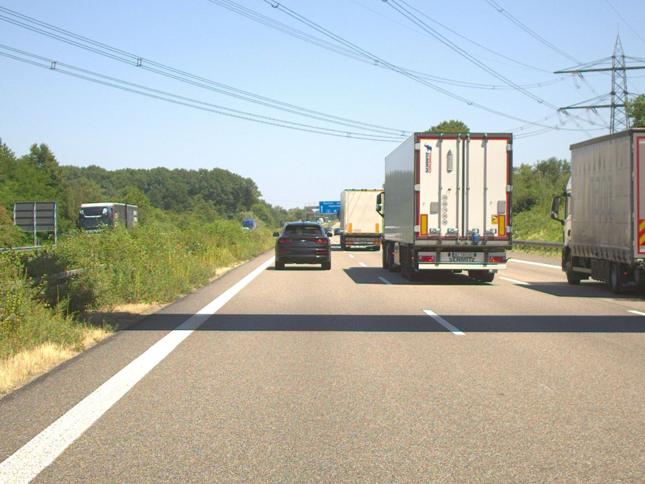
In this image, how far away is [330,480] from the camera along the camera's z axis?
8.66m

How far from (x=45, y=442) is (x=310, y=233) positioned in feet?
127

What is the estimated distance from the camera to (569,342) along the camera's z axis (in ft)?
63.2

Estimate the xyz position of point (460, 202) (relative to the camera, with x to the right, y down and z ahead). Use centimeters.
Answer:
(353, -99, 3648)

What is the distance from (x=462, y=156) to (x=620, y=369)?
21088mm

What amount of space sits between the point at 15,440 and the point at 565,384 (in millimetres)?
5938

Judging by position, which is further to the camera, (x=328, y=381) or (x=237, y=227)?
(x=237, y=227)

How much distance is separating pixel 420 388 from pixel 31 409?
377 centimetres

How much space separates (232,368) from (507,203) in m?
21.9

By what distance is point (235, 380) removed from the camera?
560 inches

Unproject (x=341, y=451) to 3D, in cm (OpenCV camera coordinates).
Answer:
(13, 144, 984)

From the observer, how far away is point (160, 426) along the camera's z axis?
430 inches

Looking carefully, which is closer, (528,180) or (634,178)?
(634,178)

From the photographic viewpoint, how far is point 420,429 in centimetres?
1079

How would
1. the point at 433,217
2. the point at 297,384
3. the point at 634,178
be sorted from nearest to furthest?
1. the point at 297,384
2. the point at 634,178
3. the point at 433,217

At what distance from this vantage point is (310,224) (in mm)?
49180

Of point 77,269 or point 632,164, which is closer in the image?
point 77,269

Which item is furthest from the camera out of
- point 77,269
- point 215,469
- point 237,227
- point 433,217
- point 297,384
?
point 237,227

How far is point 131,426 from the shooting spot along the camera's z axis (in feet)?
36.1

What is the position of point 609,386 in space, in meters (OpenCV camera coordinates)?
(2.82, 1.41, 13.98)

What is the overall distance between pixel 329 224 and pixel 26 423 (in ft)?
126

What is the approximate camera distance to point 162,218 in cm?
3764

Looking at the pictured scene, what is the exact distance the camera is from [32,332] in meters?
17.2
